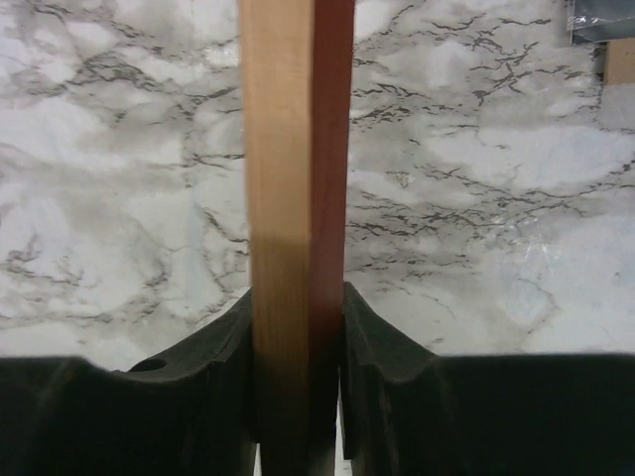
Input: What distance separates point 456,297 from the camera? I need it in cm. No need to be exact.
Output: 18
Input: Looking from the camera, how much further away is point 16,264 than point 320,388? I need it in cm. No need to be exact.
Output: 13
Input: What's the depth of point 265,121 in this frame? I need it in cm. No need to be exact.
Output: 7
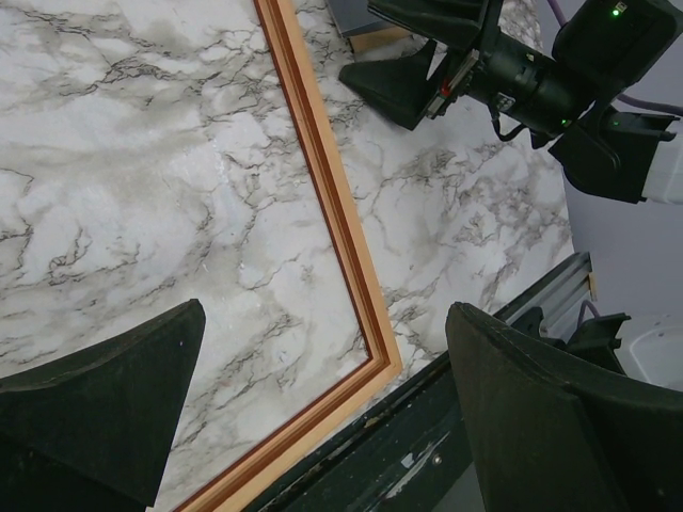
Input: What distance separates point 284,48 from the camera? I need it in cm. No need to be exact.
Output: 32
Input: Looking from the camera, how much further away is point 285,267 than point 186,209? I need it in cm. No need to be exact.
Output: 5
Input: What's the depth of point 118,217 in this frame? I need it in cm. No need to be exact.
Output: 25
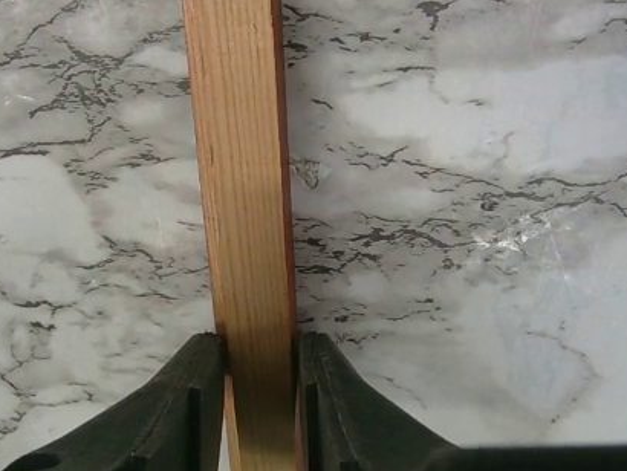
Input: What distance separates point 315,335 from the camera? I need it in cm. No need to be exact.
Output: 14
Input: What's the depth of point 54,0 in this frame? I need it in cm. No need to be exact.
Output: 13
